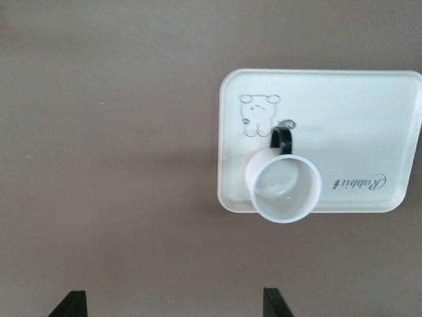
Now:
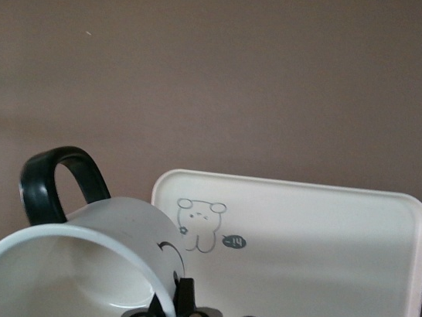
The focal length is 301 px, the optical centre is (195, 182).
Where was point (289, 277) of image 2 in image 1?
[327, 146]
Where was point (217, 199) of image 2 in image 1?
[272, 92]
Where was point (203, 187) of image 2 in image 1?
[261, 83]
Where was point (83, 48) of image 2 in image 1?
out of view
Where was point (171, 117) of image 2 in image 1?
[229, 21]
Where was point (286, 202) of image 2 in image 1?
[326, 88]
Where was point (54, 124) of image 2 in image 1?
[113, 37]
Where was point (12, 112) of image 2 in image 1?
[64, 27]
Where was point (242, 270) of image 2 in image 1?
[293, 146]
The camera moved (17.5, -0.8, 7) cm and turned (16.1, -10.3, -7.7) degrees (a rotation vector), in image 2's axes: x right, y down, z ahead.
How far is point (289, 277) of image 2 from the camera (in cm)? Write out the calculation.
Match in image 1: (327, 146)
Lens distortion: small
Corrected for the turn = (327, 146) rotated by (-16.1, 10.3, 7.7) degrees = (399, 256)
Shift in x = 399 - 289 = 110 px
Pixels from centre = 399 - 195 = 204 px
Depth = (focal length * move right - pixels from centre * move ahead) / shift = (301 * 17.5 - 204 * 7) / 110 = (5267.5 - 1428) / 110 = 3839.5 / 110 = 34.9 cm
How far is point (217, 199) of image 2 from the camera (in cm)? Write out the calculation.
Match in image 1: (272, 92)
Lens distortion: small
Corrected for the turn = (272, 92) rotated by (-16.1, 10.3, 7.7) degrees = (335, 191)
Shift in x = 335 - 217 = 118 px
Pixels from centre = 335 - 195 = 140 px
Depth = (focal length * move right - pixels from centre * move ahead) / shift = (301 * 17.5 - 140 * 7) / 118 = (5267.5 - 980) / 118 = 4287.5 / 118 = 36.3 cm
